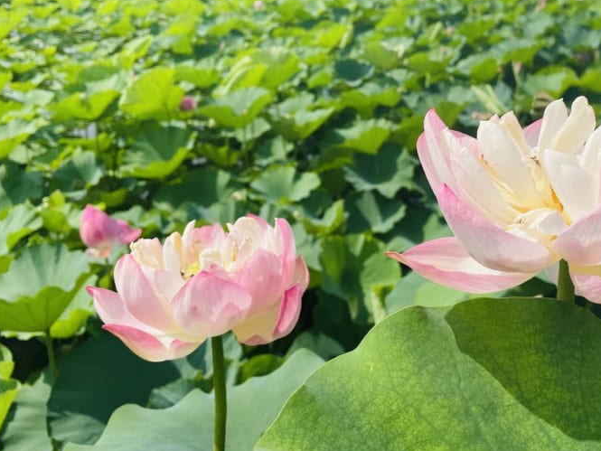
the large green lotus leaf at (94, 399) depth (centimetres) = 119.7
